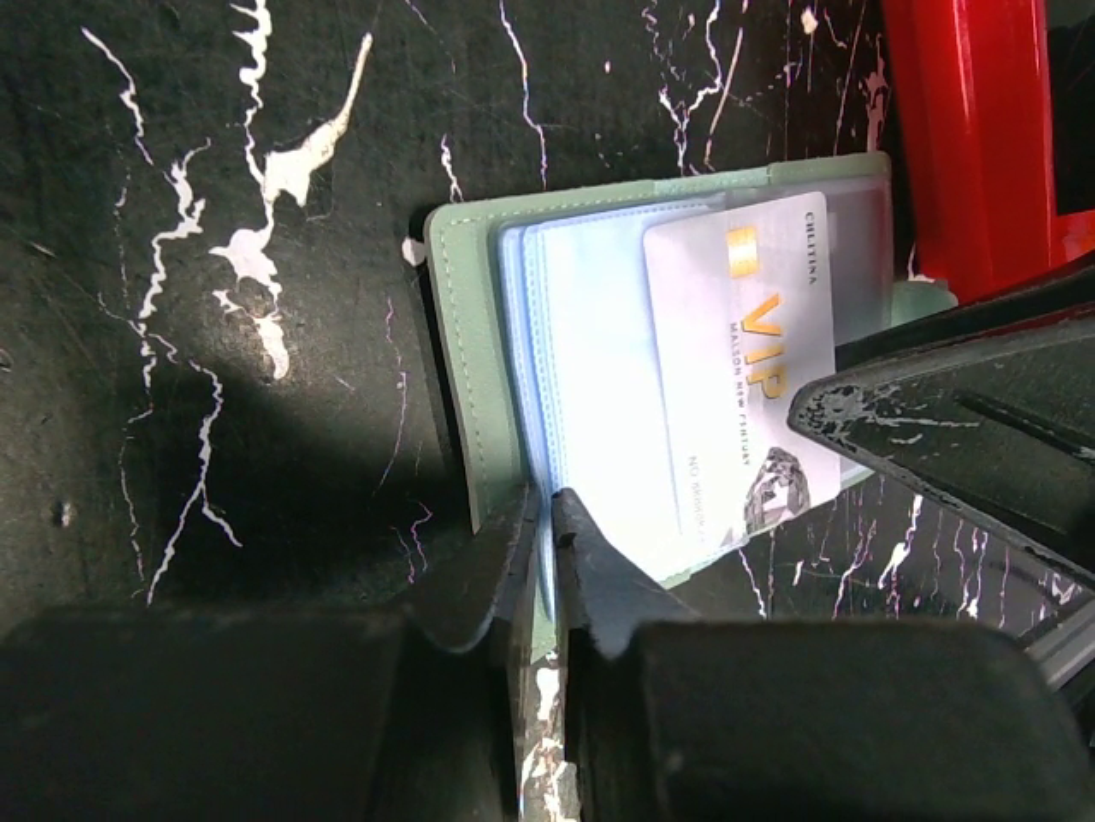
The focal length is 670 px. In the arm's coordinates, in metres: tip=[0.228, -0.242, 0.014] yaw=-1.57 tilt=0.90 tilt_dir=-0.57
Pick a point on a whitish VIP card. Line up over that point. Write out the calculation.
Whitish VIP card: pixel (739, 278)
Where the gripper would land: (541, 503)
Error right in the picture: about 0.053 m
Error up in the picture: about 0.051 m
Picture right, in the arm's axes = (cos(yaw), sin(yaw)) = (cos(-1.57), sin(-1.57)) = (0.001, -1.000)
Picture up, in the arm's axes = (-sin(yaw), cos(yaw)) = (1.000, 0.001)
Move = error right * picture right + error up * picture up = 0.053 * (0.001, -1.000) + 0.051 * (1.000, 0.001) = (0.051, -0.053) m
Target = tip + move = (0.228, -0.242) + (0.051, -0.053) = (0.279, -0.295) m
Distance to move = sqrt(0.051^2 + (-0.053)^2) = 0.074 m
Lined up before the move (within 0.02 m)? 0.074 >= 0.02, so no
